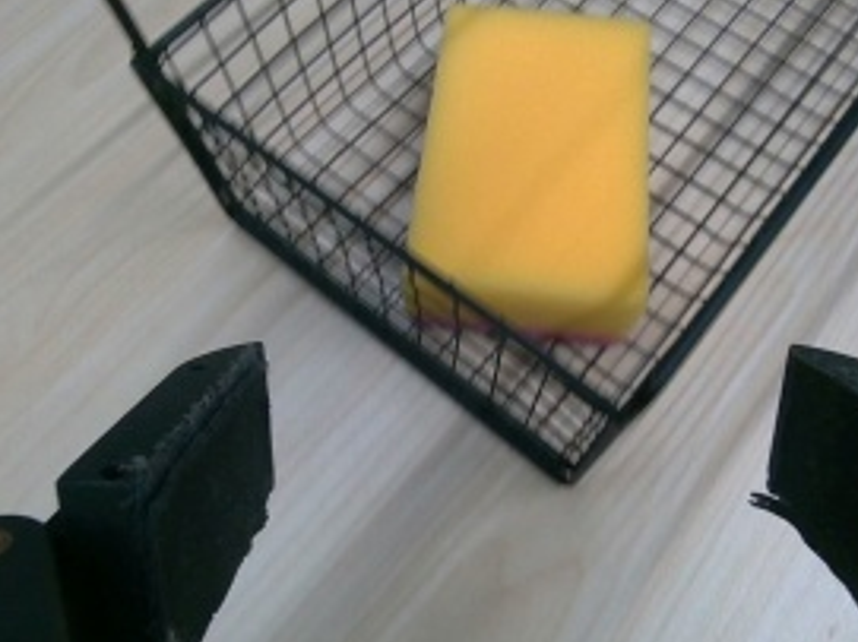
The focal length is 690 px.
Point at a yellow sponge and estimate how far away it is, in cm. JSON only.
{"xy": [530, 222], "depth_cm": 20.0}
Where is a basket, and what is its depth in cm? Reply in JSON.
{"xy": [286, 77], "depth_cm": 26.1}
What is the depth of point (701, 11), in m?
0.267
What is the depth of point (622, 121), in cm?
21.2
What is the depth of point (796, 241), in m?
0.233
